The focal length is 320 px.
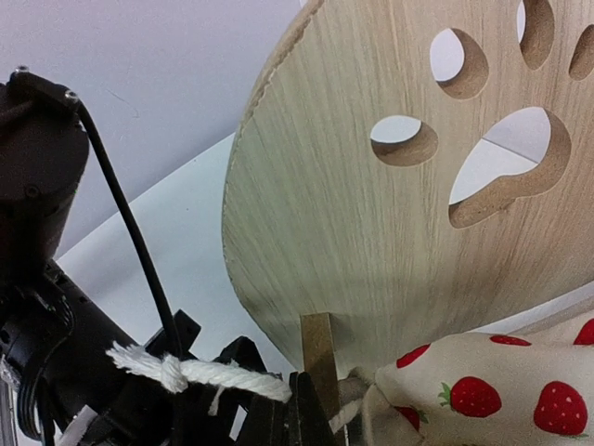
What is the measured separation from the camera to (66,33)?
31.7 centimetres

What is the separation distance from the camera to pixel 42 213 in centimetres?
7.0

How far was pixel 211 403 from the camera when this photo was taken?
0.339ft

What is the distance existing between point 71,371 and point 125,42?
1.515 feet

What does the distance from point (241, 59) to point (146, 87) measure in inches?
6.95

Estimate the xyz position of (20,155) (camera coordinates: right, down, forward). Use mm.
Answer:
(-76, -19, 66)

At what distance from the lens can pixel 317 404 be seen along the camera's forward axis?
0.07 m

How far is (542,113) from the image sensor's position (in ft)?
0.91

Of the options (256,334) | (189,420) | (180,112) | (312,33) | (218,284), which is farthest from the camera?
(180,112)

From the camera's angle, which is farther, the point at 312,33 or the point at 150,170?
the point at 150,170

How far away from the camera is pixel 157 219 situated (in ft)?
1.43

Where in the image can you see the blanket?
[501, 391]

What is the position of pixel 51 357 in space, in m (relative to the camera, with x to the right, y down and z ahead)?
(-0.096, 0.054, 0.096)

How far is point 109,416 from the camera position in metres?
0.08

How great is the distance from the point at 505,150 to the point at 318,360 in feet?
1.25

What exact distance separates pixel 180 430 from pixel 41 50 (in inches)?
19.35

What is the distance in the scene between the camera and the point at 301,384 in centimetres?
8.2

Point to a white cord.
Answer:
[224, 379]
